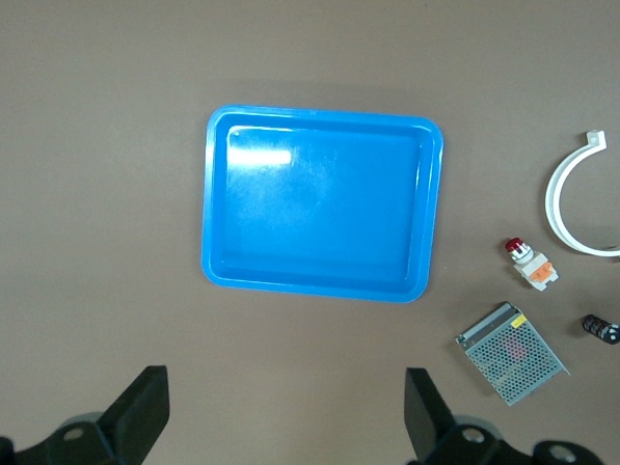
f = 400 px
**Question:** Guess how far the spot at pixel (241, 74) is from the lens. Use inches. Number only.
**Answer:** 23.2

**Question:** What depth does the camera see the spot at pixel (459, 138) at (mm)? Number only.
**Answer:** 581

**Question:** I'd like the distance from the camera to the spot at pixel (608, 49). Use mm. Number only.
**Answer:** 555

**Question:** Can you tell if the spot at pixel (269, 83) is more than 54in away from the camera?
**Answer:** no

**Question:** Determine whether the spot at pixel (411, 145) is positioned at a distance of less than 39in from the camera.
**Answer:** yes

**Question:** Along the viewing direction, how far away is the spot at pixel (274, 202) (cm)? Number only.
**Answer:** 60.7

